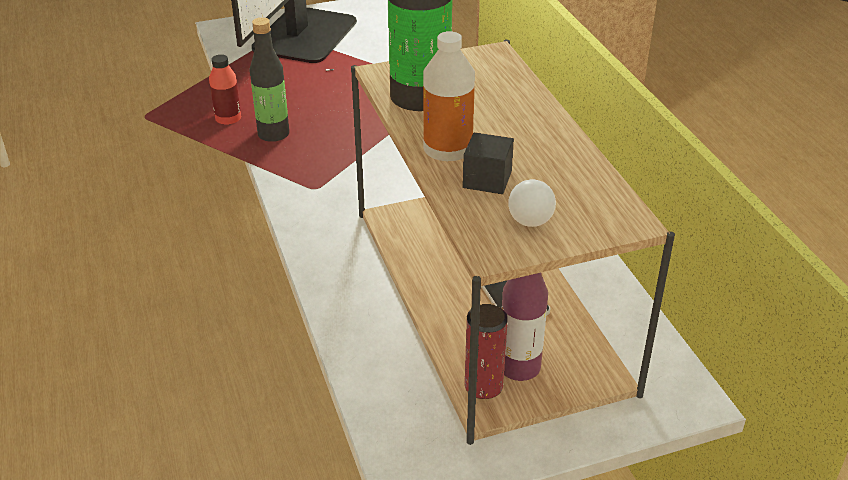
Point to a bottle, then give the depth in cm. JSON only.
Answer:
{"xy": [448, 100], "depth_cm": 127.3}

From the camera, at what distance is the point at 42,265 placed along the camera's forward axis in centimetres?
276.1

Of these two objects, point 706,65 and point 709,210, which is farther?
point 706,65

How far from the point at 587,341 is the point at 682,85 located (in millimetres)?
2255

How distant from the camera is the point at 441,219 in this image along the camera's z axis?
4.064ft

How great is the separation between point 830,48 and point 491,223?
292.9cm

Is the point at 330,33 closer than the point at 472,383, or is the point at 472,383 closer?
the point at 472,383

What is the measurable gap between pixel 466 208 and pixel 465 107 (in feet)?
0.444

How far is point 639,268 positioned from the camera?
1965mm

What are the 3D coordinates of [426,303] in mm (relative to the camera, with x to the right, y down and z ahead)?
(4, 96, 1517)

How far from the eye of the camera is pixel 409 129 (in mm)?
1391

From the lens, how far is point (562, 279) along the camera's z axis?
5.115 feet

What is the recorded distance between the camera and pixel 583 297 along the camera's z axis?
5.075ft

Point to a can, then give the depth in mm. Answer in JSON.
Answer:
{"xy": [488, 351], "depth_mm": 1305}

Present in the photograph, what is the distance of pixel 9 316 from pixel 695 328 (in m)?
1.750

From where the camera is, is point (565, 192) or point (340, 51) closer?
point (565, 192)

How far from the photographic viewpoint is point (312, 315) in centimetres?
151.7

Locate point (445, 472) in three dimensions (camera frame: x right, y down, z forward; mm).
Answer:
(28, 297, 1290)

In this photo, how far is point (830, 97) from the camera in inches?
135.20
